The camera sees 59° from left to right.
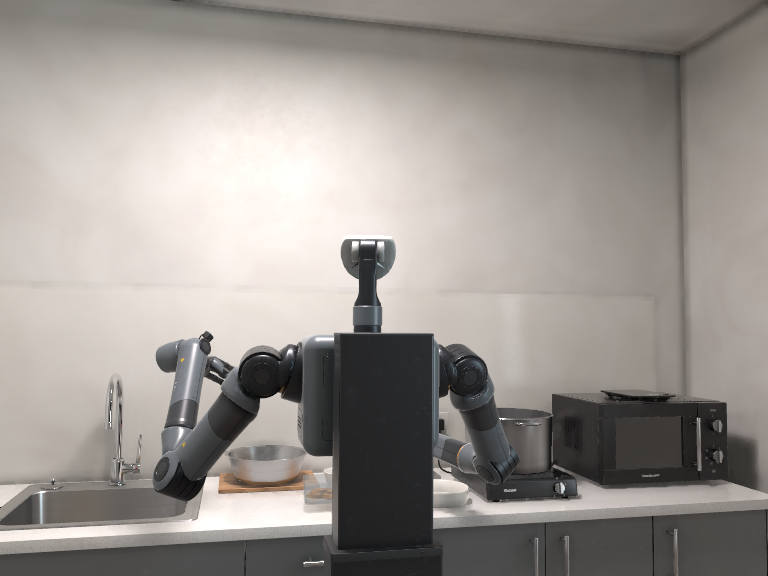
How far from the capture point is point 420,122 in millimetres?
2527

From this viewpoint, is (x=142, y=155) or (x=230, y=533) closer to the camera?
(x=230, y=533)

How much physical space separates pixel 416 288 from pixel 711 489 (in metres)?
1.17

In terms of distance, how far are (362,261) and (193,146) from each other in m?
1.16

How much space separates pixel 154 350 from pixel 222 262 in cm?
37.3

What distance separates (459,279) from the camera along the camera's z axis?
2.52 m

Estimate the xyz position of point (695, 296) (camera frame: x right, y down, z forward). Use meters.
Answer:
(1.228, 0.034, 2.664)

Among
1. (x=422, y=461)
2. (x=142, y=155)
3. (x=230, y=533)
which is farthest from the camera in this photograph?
(x=142, y=155)

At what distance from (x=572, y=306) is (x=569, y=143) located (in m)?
0.64

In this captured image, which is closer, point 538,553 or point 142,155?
point 538,553

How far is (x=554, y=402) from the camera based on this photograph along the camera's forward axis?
8.133 feet

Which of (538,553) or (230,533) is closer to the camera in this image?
(230,533)

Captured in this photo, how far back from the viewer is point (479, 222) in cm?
255.5

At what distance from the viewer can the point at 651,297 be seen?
2.69m

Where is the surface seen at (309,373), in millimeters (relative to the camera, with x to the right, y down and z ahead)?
(-150, 172, 1359)

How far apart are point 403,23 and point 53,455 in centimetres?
193.5

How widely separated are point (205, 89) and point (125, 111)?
27.9 cm

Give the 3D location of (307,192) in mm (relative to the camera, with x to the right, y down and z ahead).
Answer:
(-274, -342, 2419)

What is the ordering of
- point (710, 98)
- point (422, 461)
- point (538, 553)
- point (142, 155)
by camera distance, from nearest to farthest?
point (422, 461), point (538, 553), point (142, 155), point (710, 98)

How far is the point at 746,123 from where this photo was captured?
7.925 ft

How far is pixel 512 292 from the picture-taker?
8.426 ft

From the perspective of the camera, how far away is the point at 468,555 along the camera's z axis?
1.87m

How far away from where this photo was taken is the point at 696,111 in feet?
8.79
